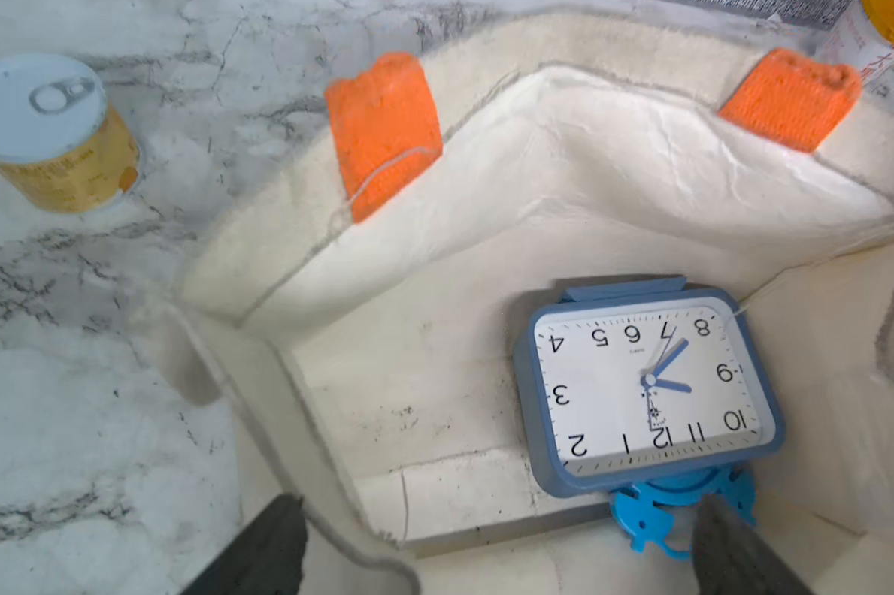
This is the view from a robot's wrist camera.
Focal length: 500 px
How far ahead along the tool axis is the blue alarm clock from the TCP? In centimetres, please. ~15.6 centimetres
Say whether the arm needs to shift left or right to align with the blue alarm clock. right
